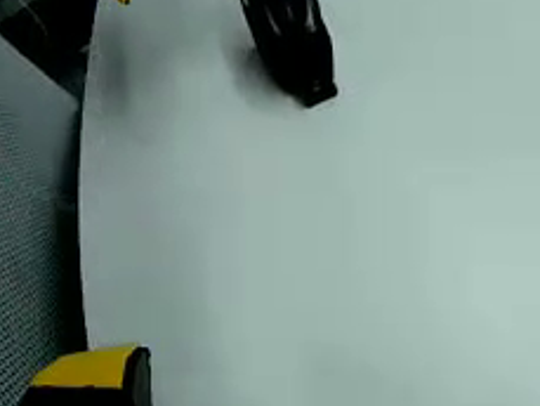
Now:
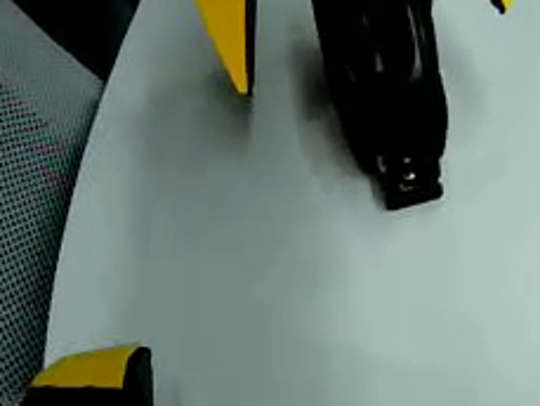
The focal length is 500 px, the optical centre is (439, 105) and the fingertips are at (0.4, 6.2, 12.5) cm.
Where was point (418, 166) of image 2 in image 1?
[324, 79]
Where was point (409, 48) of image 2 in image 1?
[304, 5]
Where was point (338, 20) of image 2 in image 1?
out of view
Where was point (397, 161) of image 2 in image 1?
[308, 83]
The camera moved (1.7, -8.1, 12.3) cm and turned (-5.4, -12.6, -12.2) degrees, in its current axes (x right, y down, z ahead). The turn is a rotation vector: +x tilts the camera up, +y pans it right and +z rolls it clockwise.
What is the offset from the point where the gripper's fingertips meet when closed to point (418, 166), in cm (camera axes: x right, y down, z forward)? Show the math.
In image 1: (324, 79)
Lens distortion: small
Without the rotation = (324, 79) rotated by (5.4, 12.6, 12.2) degrees = (447, 21)
Shift in y = 21 - 166 = -145 px
Pixels from centre = 21 - 105 = -84 px
Depth = (focal length * move down - pixels from centre * move ahead) / shift = (500 * (-8.1) - (-84) * 12.3) / (-145) = (-4050 - (-1033.2)) / (-145) = -3016.8 / (-145) = 20.8 cm
Right of the camera = (x - centre x) * depth / focal length = (418 - 439) * 20.8 / 500 = -0.9 cm
Down from the camera = (y - centre y) * depth / focal length = (166 - 105) * 20.8 / 500 = 2.5 cm
From the fingertips = (right, down, depth) - fingertips = (-0.9, 2.5, 20.8) - (0.4, 6.2, 12.5) = (-1.3, -3.7, 8.3) cm
Between the fingers? no
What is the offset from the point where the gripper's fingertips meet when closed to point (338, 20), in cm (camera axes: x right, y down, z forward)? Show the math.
In image 1: out of view, so can't triangulate
Depth: about 19.1 cm
Right of the camera: about -4.0 cm
Down from the camera: about -3.3 cm
From the fingertips = (right, down, depth) - fingertips = (-4.0, -3.3, 19.1) - (0.4, 6.2, 12.5) = (-4.4, -9.5, 6.6) cm
Between the fingers? no
